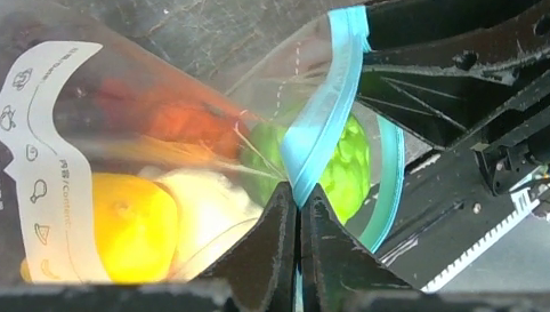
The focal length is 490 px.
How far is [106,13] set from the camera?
1.176 feet

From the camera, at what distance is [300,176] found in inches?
5.32

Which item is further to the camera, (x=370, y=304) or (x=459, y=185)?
(x=459, y=185)

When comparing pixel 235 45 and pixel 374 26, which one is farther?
pixel 235 45

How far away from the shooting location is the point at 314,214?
0.11 meters

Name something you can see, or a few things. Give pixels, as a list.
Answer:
- teal zipper (328, 102)

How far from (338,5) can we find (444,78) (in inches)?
10.50

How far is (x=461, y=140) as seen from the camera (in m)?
0.23

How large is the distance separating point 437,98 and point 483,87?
0.02 meters

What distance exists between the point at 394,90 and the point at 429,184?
1.012 feet

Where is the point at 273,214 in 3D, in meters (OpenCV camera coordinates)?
(0.000, 0.013, 0.114)

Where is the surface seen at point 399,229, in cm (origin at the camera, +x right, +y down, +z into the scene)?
(12.5, 7.2, 48.9)

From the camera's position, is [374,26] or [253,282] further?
[374,26]

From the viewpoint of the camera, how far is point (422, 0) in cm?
21.3

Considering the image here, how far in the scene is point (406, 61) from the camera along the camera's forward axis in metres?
0.20

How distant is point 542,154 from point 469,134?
0.38 meters

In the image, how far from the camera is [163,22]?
0.38m

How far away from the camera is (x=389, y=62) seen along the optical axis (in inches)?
8.17
